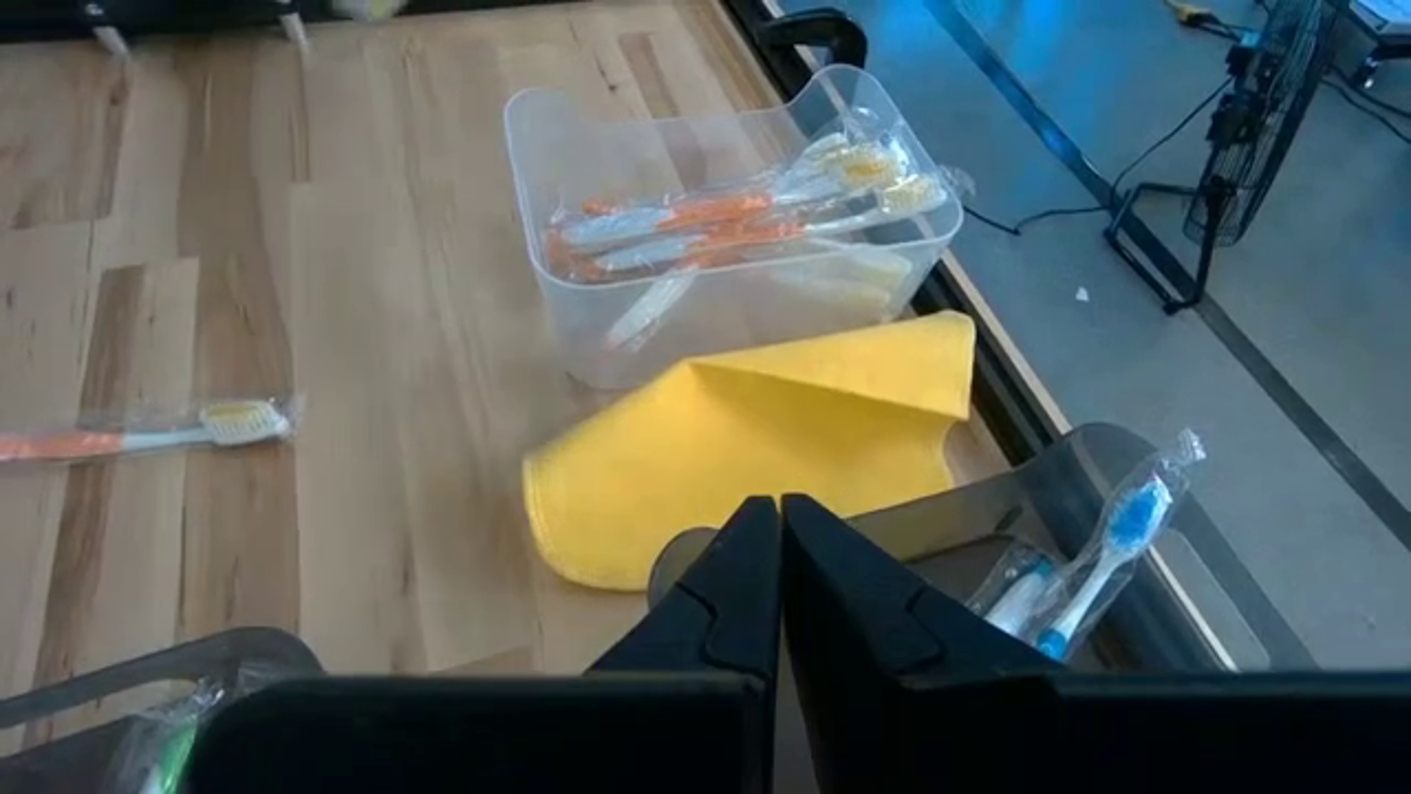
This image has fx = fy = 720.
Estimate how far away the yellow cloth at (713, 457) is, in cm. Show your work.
Physical size: about 20.1 cm
Edge pixels: (532, 517), (968, 374)
Size in the image = sqrt((968 - 532)^2 + (517 - 374)^2) = 459 px
Distance from the camera = focal length * physical size / size in the image = 720 * 20.1 / 459 = 31.5 cm
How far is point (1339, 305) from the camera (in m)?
1.80
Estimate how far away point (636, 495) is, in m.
0.30
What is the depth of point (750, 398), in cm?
32.4
